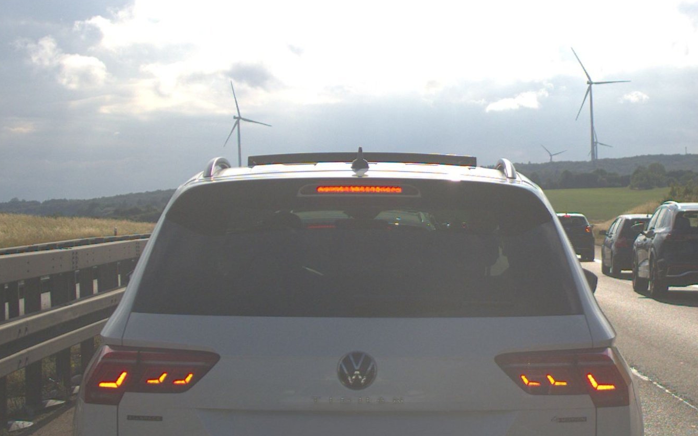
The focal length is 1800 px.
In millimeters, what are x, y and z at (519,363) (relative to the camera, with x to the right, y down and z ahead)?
(482, 409, 5063)

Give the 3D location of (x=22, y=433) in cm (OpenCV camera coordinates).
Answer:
(-229, 150, 1261)

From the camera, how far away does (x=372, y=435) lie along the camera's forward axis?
5162mm

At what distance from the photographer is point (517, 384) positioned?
5.07m

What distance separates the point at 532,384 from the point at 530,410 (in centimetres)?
12

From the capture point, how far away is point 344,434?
5138 millimetres

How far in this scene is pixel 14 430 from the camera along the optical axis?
1260cm

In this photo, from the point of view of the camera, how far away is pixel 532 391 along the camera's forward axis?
5.06 metres

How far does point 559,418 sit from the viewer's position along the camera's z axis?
198 inches

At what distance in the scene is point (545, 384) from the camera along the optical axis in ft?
16.7

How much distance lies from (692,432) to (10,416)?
18.0ft

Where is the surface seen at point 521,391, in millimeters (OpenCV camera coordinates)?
(494, 493, 5142)

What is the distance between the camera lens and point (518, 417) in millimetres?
5040

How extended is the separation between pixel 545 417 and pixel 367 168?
1784mm

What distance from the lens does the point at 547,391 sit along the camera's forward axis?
5121 millimetres
